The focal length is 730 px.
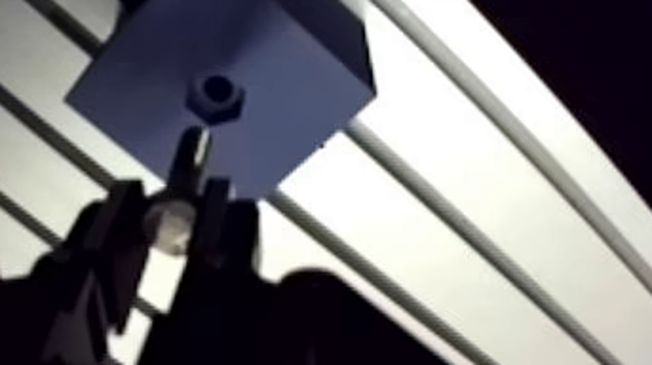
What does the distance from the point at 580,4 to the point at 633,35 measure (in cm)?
10.0

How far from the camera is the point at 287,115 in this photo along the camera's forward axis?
9.23 inches

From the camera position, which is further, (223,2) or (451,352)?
(451,352)

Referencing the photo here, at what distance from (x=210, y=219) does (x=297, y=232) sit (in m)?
0.20

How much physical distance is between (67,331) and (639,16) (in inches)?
41.25

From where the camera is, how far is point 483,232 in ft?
1.16

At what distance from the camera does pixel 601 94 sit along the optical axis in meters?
1.06

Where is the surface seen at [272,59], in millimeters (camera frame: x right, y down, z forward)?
(-17, -38, 225)

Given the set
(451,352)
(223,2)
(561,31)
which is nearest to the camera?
(223,2)

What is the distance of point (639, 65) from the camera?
1031 mm

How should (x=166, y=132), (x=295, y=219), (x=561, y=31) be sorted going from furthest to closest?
1. (x=561, y=31)
2. (x=295, y=219)
3. (x=166, y=132)

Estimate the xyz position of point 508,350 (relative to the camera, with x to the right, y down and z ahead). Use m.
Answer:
(0.101, 0.093, 0.387)

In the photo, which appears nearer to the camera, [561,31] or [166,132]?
[166,132]

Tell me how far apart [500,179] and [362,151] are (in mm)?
66

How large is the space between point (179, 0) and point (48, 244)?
0.627 ft

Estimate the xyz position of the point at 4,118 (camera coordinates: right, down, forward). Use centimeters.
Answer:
(-14.9, -2.8, 31.4)

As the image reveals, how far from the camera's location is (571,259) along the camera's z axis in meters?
0.35

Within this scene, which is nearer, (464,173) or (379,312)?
(379,312)

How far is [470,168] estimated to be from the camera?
0.33m

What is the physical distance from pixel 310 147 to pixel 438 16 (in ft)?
0.29

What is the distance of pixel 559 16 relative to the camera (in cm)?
100.3

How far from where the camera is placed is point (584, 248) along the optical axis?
1.152 feet

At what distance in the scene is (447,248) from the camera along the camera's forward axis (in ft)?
1.15
